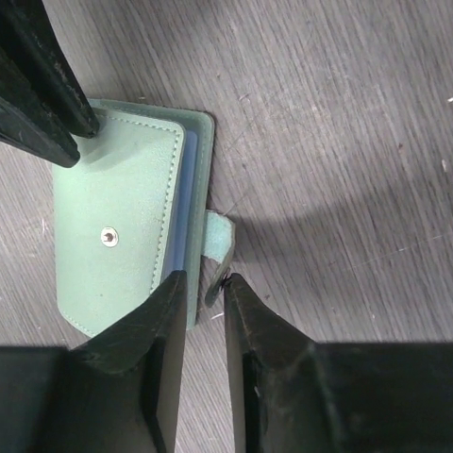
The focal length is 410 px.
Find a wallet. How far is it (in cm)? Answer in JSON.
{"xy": [137, 228], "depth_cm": 16.9}
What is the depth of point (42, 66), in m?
0.133
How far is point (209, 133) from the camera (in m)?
0.168
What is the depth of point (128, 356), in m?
0.074
